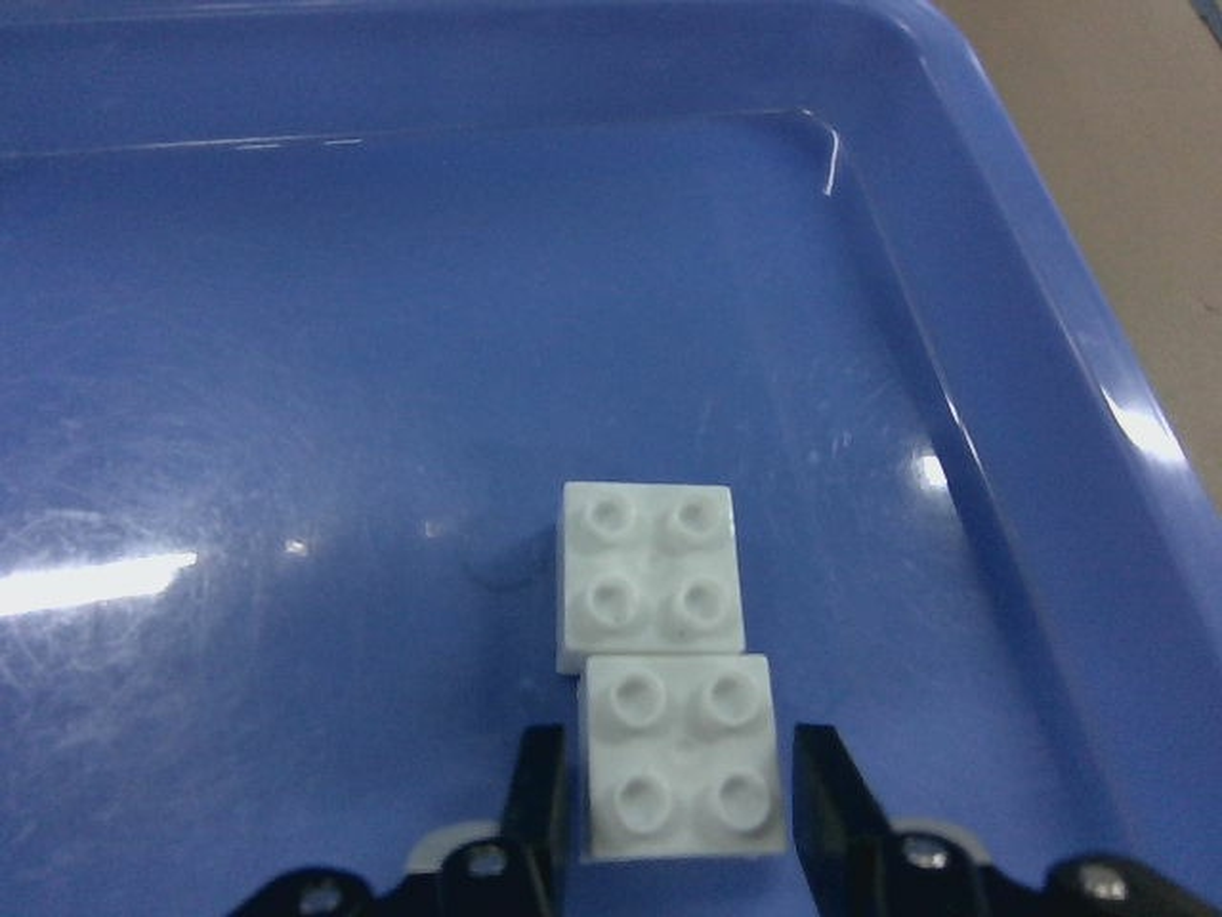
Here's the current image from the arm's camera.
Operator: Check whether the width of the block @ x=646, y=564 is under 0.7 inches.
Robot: no
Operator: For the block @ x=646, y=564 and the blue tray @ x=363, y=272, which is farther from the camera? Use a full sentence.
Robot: Ranking the block @ x=646, y=564 and the blue tray @ x=363, y=272 by depth, the farther comes out as the blue tray.
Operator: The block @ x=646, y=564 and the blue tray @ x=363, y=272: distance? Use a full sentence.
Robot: The actual distance between the block @ x=646, y=564 and the blue tray @ x=363, y=272 is close to 9.9 centimeters.
